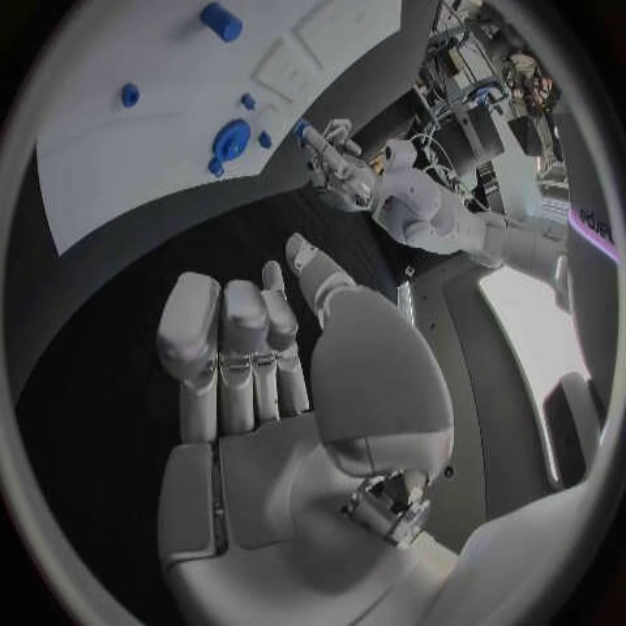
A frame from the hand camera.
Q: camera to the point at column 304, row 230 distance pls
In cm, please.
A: 123 centimeters.
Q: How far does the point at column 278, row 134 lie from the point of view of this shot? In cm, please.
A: 27 centimeters.
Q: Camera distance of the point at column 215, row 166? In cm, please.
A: 21 centimeters.
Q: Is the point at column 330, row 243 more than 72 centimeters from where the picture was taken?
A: Yes.
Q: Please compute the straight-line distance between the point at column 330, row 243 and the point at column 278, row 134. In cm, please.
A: 124 centimeters.
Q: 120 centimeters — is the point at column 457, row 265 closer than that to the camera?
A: No.
